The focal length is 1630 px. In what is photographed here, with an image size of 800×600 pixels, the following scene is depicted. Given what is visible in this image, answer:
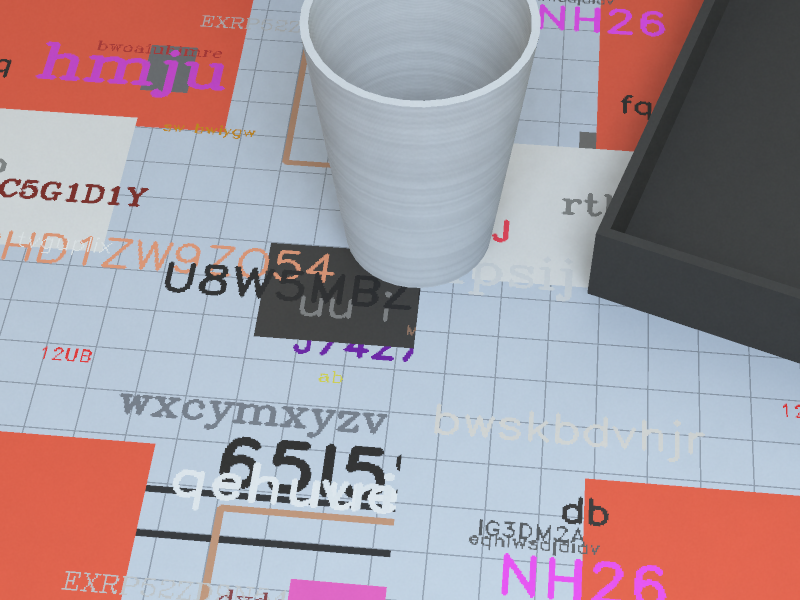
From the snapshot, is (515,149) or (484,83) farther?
(515,149)

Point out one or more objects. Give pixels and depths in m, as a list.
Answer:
- cup (413, 150): 0.561 m

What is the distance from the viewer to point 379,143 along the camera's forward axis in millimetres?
562

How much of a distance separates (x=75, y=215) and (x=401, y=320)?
5.64 inches

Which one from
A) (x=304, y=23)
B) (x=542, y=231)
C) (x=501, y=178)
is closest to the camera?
(x=304, y=23)

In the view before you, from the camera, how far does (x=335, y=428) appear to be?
1.969 ft

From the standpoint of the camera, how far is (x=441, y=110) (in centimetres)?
54.3

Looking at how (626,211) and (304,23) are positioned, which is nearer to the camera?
(304,23)

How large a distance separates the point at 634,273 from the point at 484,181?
2.80 inches

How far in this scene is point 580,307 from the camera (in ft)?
2.078

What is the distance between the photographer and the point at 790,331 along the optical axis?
0.605m

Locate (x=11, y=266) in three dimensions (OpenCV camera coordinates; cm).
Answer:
(-15.5, -1.3, 64.7)

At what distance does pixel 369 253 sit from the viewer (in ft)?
2.067

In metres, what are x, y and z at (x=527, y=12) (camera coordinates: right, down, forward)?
(0.045, -0.101, 0.572)

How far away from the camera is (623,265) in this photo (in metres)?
0.615

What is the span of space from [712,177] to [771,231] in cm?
3.5

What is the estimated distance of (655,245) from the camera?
1.983 ft

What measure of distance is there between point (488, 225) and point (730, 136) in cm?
12.5
